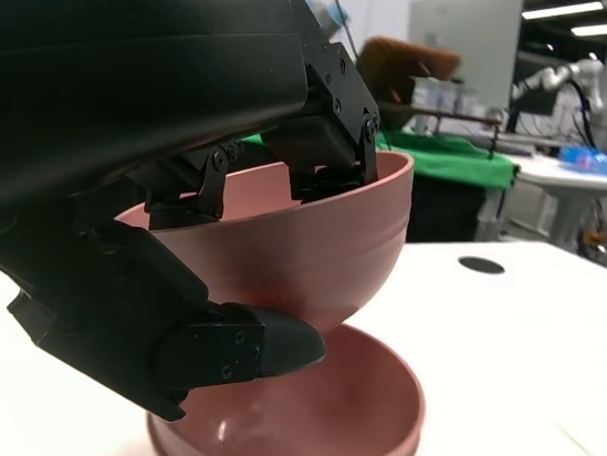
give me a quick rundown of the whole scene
A black gripper is holding a pink bowl over another pink bowl on a white table. Behind it is a blurry lab-like room with a green cloth over a dark surface, some clear containers and a white robot arm on the right.
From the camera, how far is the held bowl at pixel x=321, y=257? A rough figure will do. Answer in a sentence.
In camera coordinates, the held bowl at pixel x=321, y=257 has a depth of 134 mm.
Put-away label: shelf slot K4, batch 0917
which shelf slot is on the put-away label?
The shelf slot is K4.
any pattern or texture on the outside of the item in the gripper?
It's mostly smooth, with faint horizontal ridges running around the side.
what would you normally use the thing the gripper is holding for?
It's normally used for holding or serving food.
